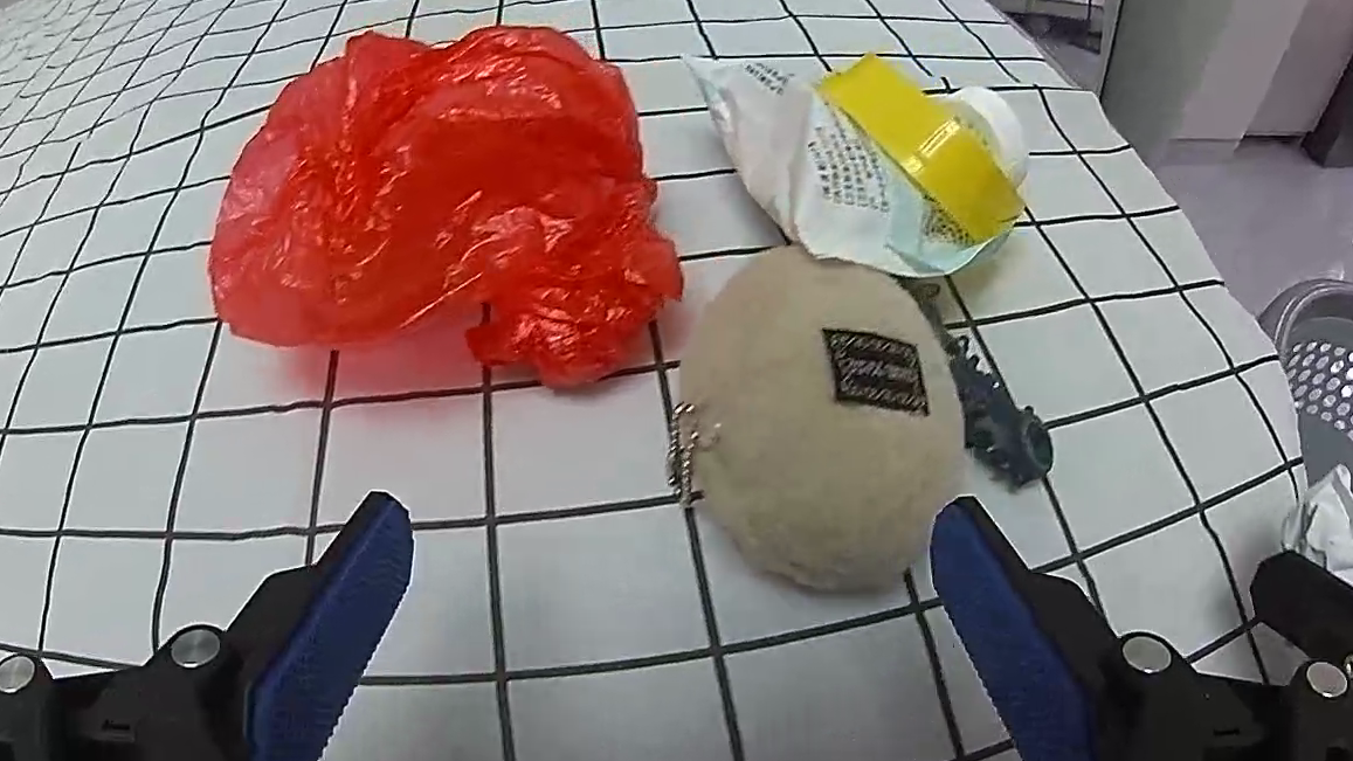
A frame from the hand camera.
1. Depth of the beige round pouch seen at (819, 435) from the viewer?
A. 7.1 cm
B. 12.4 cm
B
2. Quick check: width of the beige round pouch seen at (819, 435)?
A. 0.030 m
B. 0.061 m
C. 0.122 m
B
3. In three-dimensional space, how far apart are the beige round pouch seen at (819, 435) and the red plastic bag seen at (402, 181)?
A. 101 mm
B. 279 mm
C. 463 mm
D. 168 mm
A
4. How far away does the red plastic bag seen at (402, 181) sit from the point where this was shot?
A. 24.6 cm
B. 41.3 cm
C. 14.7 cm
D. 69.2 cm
C
